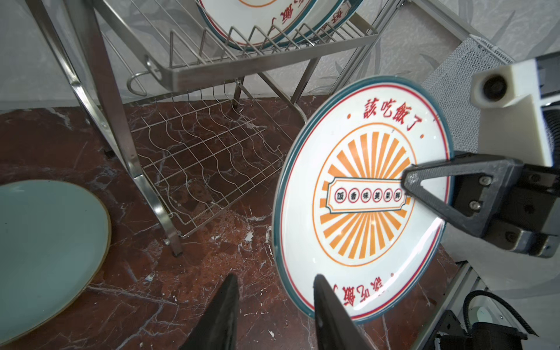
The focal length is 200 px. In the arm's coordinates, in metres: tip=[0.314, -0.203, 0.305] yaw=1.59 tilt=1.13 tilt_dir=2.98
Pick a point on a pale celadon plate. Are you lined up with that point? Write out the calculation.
Pale celadon plate: at (45, 248)
Going straight down, the gripper lands at: (210, 316)
Error right in the picture: about -0.243 m
Error up in the picture: about 0.074 m
Picture right, in the arm's axes = (cos(yaw), sin(yaw)) = (cos(1.59), sin(1.59)) = (-0.019, 1.000)
Picture up, in the arm's axes = (-sin(yaw), cos(yaw)) = (-1.000, -0.019)
Move = error right * picture right + error up * picture up = -0.243 * (-0.019, 1.000) + 0.074 * (-1.000, -0.019) = (-0.069, -0.244) m
New position = tip + move = (0.314, -0.203) + (-0.069, -0.244) = (0.245, -0.447) m
Length of the move = sqrt((-0.069)^2 + (-0.244)^2) = 0.254 m
Lined up (within 0.02 m)? 0.254 >= 0.02, so no
